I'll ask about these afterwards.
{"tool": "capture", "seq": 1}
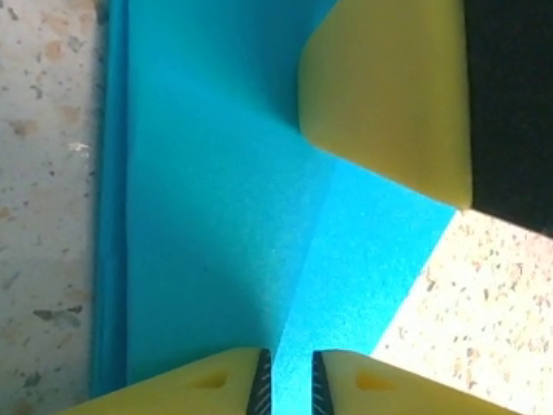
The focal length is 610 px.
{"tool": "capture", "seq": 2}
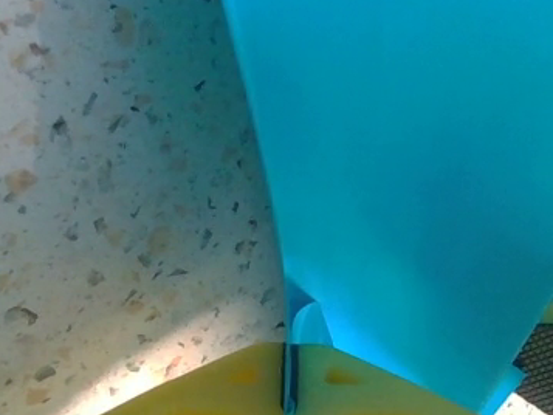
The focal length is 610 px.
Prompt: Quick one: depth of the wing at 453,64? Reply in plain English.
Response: The depth is 3.2 inches.

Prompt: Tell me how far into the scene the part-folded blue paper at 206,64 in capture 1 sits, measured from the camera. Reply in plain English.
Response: 3.8 inches, roughly.

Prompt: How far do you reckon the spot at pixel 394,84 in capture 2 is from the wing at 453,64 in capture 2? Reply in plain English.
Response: My estimate is 0.3 inches.

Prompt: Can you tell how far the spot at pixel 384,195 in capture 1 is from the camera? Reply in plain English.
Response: Roughly 5.1 inches.

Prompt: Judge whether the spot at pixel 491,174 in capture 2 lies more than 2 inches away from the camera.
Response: Yes.

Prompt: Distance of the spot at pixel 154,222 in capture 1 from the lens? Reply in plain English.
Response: Somewhere near 3.7 inches.

